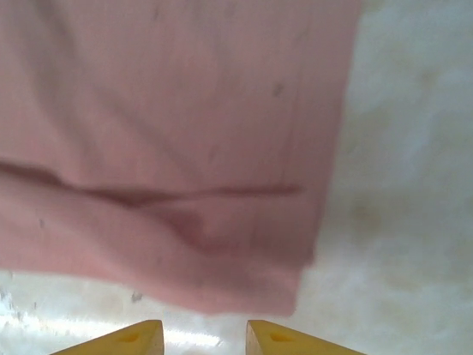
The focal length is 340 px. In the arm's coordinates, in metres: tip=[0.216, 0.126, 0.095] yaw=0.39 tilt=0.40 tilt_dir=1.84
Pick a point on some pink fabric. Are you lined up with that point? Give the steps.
Pink fabric: at (140, 145)
Spot straight below the gripper: (195, 266)
Error right in the picture ≈ -0.029 m
Error up in the picture ≈ 0.065 m
Picture right, in the arm's axes = (cos(yaw), sin(yaw)) = (cos(0.39), sin(0.39)) = (0.925, 0.380)
Picture up, in the arm's axes = (-sin(yaw), cos(yaw)) = (-0.380, 0.925)
Move = error right × picture right + error up × picture up = -0.029 × (0.925, 0.380) + 0.065 × (-0.380, 0.925) = (-0.052, 0.049) m
New position = tip + move = (0.216, 0.126) + (-0.052, 0.049) = (0.164, 0.175) m
Distance to move = √((-0.052)² + 0.049²) = 0.071 m
Lined up (within 0.02 m)? 0.071 ≥ 0.02, so no
